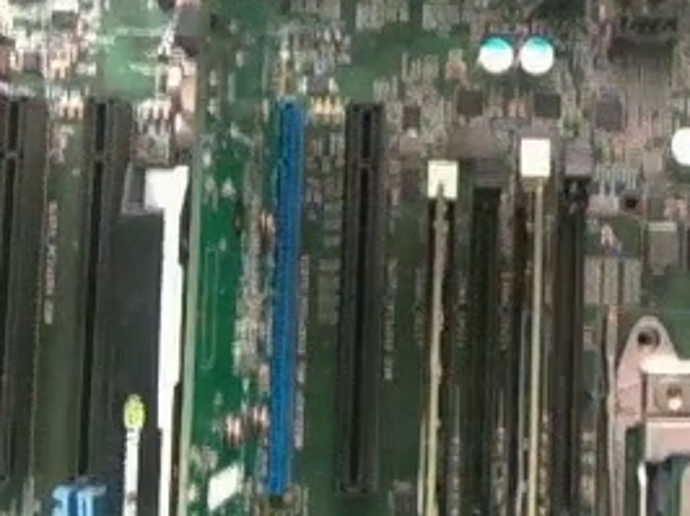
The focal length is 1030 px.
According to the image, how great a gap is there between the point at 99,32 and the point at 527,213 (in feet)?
0.369

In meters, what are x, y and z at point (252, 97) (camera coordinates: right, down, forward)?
(-0.018, -0.032, 0.212)

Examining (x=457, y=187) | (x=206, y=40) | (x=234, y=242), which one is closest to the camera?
(x=206, y=40)

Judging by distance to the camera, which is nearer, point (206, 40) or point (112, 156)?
point (206, 40)

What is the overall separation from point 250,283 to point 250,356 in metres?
0.015

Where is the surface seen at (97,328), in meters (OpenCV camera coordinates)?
(-0.057, 0.016, 0.250)

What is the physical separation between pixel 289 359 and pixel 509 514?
62 mm

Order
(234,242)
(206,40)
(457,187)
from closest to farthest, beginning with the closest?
(206,40) < (234,242) < (457,187)

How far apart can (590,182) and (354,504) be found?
0.093m

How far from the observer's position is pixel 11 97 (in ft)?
0.829

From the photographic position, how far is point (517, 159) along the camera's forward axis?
0.788ft

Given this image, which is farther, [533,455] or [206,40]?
[533,455]

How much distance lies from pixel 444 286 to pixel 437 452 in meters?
0.038

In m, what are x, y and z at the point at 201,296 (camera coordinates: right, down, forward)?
(-0.024, 0.007, 0.180)

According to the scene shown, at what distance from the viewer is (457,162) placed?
0.777ft

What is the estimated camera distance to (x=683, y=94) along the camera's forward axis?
0.783ft

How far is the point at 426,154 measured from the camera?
0.808 feet

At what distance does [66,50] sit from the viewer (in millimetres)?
259

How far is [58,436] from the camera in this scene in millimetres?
253

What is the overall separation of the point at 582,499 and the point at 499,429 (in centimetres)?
2.6

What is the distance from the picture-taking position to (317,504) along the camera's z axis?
0.802ft

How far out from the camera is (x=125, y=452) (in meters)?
0.180
